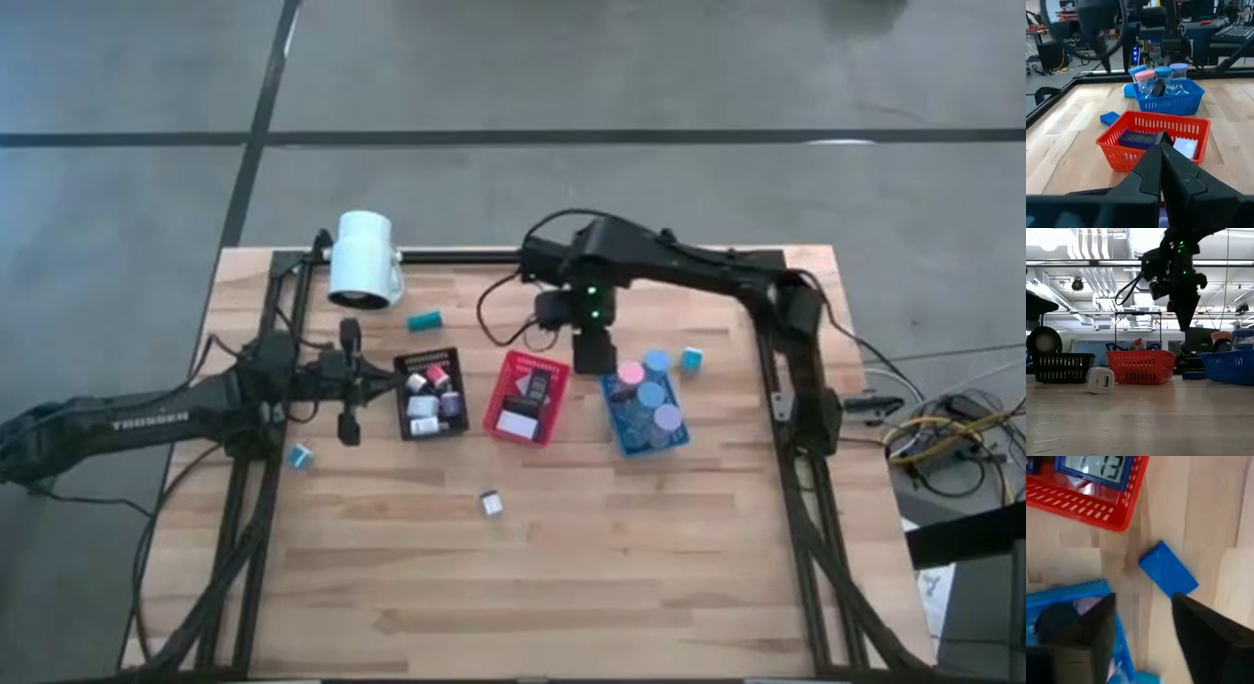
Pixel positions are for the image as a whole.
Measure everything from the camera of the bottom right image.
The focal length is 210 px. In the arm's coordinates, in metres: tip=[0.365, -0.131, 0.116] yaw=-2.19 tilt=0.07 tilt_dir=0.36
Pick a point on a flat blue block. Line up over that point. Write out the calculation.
Flat blue block: at (1168, 571)
Spot straight below the gripper: (1145, 549)
Offset right in the image ~ 0.025 m
Offset up in the image ~ -0.021 m
Image right, in the arm's axes = (cos(yaw), sin(yaw)) = (cos(-2.19), sin(-2.19)) = (-0.580, -0.814)
Image up, in the arm's axes = (-sin(yaw), cos(yaw)) = (0.814, -0.580)
Move = offset right * image right + offset up * image up = 0.025 * (-0.580, -0.814) + (-0.021) * (0.814, -0.580) = (-0.032, -0.008) m
New position = tip + move = (0.365, -0.131) + (-0.032, -0.008) = (0.333, -0.139) m
Length of the move = sqrt((-0.032)**2 + (-0.008)**2) = 0.033 m
Lined up already (within 0.02 m)? 0.033 >= 0.02, so no
